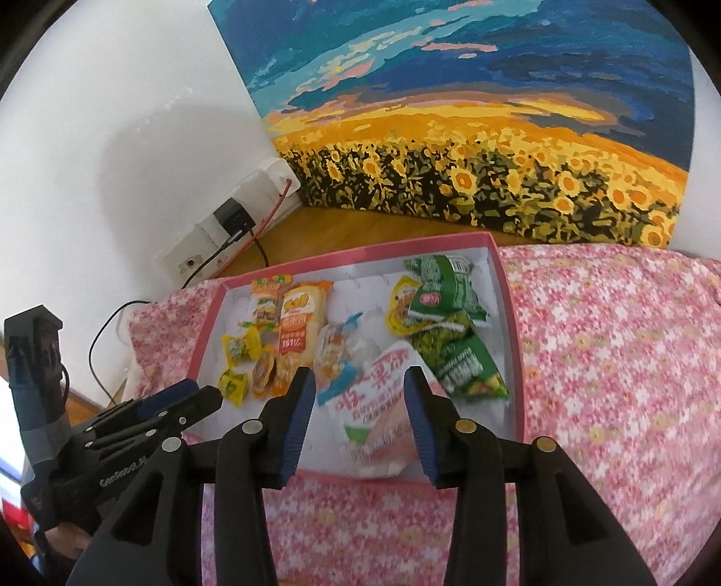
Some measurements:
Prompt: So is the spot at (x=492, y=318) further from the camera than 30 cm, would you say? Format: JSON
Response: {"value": false}

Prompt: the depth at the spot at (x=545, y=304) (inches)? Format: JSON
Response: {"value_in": 6.9}

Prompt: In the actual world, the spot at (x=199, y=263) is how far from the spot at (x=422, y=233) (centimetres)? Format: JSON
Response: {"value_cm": 33.1}

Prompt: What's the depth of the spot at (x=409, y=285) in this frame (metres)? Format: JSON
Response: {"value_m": 0.205}

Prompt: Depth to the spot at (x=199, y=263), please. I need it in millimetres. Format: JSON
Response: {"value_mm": 379}

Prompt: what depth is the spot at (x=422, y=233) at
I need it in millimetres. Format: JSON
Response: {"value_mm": 299}

